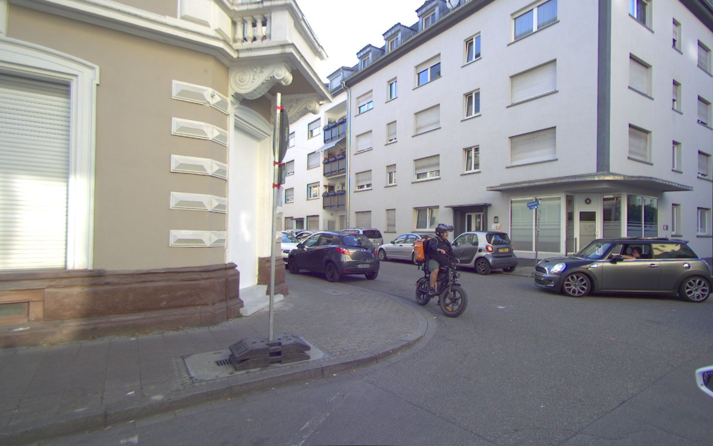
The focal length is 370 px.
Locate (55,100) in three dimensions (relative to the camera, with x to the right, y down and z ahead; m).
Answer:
(-4.12, -1.63, 4.95)

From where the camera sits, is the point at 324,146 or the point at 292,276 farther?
the point at 324,146

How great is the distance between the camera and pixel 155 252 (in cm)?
534

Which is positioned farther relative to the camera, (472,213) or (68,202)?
(472,213)

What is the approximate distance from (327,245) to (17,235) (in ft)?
23.4

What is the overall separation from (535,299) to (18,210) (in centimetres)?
904

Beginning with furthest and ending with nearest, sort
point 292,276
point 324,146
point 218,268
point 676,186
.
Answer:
point 324,146 → point 676,186 → point 292,276 → point 218,268

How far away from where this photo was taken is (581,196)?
49.8 ft

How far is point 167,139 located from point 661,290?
1061 cm

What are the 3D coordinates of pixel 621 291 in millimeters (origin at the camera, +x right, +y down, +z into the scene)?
(6456, 1567, 8985)

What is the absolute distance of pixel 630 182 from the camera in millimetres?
14743

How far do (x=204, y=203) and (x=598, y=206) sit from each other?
19.4 m

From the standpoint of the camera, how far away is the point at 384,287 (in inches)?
383

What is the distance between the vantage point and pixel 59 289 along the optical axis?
15.3 ft

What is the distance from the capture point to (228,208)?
673 centimetres

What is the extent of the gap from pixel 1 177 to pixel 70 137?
3.08 ft

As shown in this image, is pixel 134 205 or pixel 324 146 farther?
pixel 324 146

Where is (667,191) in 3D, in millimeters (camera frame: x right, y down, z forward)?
(14298, -1539, 16953)

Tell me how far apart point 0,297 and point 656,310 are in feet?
33.8

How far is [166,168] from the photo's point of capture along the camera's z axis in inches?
214

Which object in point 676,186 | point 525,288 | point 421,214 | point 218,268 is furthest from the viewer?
point 421,214

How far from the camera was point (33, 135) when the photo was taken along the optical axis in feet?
15.8

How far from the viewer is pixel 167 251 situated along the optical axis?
545 cm
